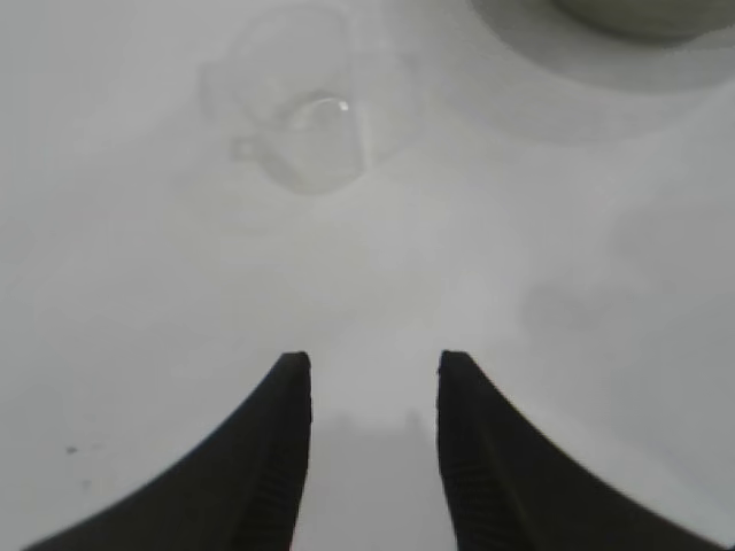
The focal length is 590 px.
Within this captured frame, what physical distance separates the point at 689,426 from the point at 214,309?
244 mm

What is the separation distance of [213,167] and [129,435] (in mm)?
155

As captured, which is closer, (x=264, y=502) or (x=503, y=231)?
(x=264, y=502)

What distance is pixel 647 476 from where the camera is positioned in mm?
274

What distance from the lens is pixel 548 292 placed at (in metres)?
0.301

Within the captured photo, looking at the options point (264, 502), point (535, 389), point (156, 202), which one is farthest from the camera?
point (156, 202)

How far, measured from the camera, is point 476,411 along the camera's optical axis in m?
0.095

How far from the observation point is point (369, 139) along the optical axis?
336 mm

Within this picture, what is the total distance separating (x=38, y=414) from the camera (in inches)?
12.85

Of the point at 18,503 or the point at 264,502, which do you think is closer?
the point at 264,502

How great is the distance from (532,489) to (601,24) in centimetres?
32.2

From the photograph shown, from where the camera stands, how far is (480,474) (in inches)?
3.38

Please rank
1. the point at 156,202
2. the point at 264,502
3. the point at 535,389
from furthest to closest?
the point at 156,202 > the point at 535,389 > the point at 264,502

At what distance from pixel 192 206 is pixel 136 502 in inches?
11.38

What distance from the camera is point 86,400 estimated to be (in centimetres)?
32.4

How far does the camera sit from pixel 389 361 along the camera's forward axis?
302 millimetres

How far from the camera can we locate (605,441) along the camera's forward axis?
0.280m

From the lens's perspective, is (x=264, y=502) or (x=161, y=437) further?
(x=161, y=437)

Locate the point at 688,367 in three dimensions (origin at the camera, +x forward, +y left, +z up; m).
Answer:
(0.284, -0.150, -0.051)

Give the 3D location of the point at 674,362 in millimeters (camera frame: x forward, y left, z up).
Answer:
(286, -144, -48)

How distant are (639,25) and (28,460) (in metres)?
0.402

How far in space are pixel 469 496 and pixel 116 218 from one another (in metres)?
0.310

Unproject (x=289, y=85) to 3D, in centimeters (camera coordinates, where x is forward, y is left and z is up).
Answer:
(35.3, 5.0, 10.5)
